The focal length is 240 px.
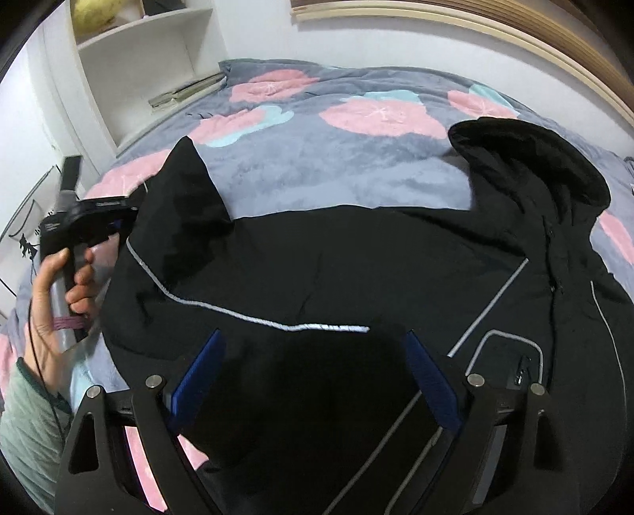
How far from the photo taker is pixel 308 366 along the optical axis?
15.0cm

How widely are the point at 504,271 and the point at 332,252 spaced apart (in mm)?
168

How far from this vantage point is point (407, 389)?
13.9 centimetres

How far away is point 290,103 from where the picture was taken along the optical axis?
50.6 centimetres

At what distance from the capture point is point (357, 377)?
146 millimetres

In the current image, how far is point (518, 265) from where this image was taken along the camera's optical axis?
0.181 m

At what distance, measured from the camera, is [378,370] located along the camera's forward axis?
0.486 ft

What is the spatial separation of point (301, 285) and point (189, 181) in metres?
0.139

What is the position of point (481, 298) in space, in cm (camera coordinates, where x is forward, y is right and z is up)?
(17.0, 13.9, -3.0)

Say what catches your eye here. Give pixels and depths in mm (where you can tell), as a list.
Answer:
- large black hooded jacket [317,258]: 211 mm
- grey blanket [337,158]: 316 mm
- curved wooden headboard [515,31]

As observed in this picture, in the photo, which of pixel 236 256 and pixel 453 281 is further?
pixel 236 256

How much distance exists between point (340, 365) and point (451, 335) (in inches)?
3.44

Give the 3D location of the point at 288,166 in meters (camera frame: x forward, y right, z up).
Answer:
(0.315, -0.038, 0.132)

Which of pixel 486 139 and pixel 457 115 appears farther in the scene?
pixel 457 115

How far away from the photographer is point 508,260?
0.186 metres

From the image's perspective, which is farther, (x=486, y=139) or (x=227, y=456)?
(x=486, y=139)

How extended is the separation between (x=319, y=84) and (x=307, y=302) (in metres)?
0.665

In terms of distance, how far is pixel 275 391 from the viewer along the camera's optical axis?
13.9 centimetres
